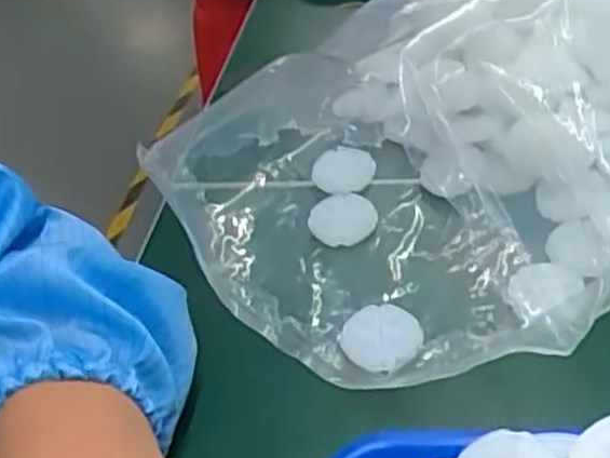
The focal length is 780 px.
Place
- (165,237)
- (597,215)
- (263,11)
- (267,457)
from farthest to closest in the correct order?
(263,11) → (165,237) → (597,215) → (267,457)

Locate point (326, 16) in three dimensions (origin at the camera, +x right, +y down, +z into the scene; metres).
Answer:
(0.019, -0.183, 0.671)

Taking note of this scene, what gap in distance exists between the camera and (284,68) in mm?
497

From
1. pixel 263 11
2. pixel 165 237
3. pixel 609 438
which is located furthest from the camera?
pixel 263 11

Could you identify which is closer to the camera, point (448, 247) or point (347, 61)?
point (448, 247)

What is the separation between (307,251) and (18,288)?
0.17 metres

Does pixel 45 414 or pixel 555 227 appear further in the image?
pixel 555 227

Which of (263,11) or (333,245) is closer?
(333,245)

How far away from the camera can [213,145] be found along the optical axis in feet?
1.39

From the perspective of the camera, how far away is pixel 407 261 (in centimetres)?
41.3

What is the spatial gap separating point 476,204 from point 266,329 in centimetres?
13.9

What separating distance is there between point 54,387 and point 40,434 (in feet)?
0.09

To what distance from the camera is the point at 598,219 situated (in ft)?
1.28

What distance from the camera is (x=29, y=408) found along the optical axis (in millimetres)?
269

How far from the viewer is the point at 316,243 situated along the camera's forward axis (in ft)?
1.43

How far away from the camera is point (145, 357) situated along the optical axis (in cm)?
31.6

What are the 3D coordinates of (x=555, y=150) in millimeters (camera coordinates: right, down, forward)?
(137, -43, 420)

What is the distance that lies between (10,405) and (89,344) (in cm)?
4.5

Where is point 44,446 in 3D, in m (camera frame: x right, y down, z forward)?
(-0.082, 0.069, 0.252)

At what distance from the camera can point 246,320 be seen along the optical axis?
397 millimetres

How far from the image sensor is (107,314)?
315mm

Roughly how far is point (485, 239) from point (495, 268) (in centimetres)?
2.3

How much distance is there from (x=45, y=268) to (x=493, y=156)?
10.10 inches
